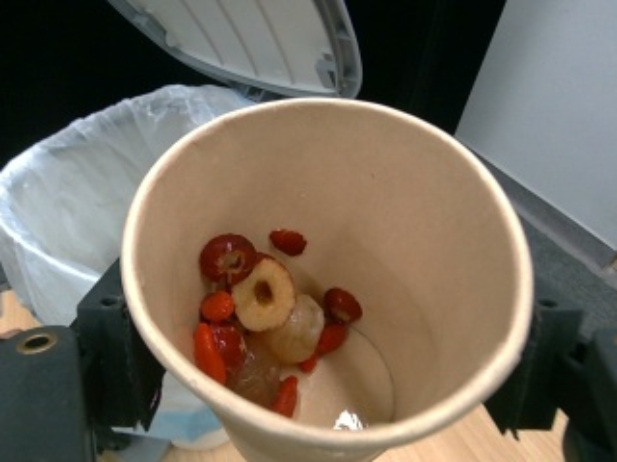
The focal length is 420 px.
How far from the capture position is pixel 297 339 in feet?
0.37

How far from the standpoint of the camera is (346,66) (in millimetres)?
241

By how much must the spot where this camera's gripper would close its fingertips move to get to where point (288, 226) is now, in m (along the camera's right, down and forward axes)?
(-0.005, -0.008, 0.024)

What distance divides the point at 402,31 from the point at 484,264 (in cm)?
149.1

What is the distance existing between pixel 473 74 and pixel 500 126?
33.5 centimetres

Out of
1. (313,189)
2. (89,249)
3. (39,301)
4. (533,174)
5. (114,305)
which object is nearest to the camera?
(114,305)

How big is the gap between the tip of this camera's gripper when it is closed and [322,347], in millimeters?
34

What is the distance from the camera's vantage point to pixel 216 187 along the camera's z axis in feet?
0.34

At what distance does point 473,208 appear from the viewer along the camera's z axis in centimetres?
8.8

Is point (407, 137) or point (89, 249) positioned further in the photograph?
point (89, 249)

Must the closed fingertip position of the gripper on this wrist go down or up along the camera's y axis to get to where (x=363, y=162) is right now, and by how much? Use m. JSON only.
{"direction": "up", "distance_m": 0.024}

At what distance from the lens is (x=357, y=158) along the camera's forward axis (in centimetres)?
10.8

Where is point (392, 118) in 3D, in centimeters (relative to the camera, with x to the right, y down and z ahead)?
(1.8, -2.5, 9.5)

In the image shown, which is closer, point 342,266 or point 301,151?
point 301,151

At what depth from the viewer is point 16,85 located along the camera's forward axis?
3.440ft

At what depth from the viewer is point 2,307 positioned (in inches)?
17.60

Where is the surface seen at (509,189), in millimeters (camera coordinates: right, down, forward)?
(758, -157, 1662)

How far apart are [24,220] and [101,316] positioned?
0.23 metres

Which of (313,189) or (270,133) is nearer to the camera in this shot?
(270,133)

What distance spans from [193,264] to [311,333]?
3.8 centimetres

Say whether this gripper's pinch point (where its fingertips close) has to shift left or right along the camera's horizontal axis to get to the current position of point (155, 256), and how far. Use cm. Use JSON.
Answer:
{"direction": "left", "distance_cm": 2.8}

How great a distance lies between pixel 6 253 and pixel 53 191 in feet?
0.19

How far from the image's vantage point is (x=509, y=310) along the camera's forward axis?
0.07 metres

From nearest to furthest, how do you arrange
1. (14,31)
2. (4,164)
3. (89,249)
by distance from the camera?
(89,249) < (14,31) < (4,164)

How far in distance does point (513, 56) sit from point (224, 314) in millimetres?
1676

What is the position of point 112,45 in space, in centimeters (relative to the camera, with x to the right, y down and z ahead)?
(-53.5, -50.9, 109.4)

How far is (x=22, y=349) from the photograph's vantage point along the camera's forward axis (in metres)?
0.06
